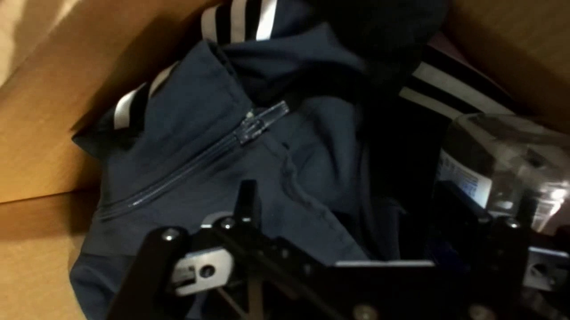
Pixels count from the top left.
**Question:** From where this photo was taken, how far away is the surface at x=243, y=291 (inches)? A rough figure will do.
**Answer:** 4 inches

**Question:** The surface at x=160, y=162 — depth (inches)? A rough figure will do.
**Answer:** 6 inches

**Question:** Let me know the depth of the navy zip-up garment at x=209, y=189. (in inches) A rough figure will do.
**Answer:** 7 inches

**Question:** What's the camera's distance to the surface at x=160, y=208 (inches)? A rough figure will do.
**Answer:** 7 inches

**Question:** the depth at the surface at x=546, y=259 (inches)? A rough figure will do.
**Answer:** 4 inches

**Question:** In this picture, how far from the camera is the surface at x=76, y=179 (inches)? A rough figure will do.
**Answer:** 11 inches

